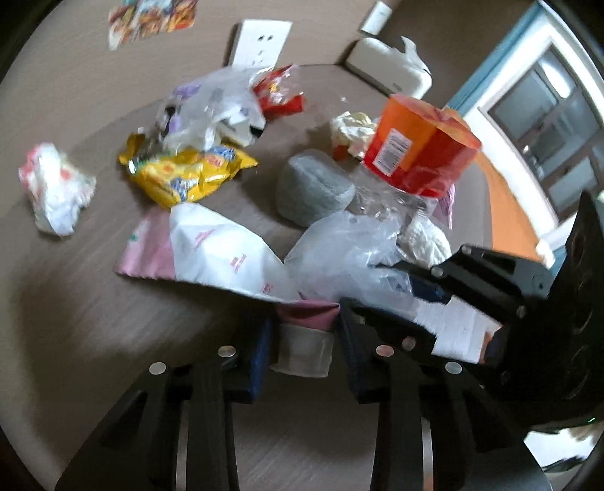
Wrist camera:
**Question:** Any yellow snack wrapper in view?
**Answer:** Yep

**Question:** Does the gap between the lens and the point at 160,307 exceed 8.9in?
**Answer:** Nope

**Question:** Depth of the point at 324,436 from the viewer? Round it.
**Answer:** 4in

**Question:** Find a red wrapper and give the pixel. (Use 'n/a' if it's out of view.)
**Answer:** 279,94

